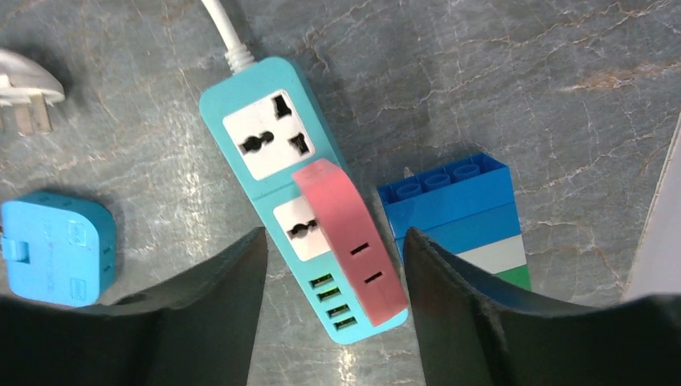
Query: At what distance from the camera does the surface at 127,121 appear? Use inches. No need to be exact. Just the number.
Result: 8
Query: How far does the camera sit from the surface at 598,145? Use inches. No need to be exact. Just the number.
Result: 8
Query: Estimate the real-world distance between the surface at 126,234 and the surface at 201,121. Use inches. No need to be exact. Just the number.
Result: 3
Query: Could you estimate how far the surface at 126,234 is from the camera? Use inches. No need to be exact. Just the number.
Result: 8
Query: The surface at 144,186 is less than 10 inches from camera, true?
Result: Yep
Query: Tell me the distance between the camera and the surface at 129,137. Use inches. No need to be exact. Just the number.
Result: 8
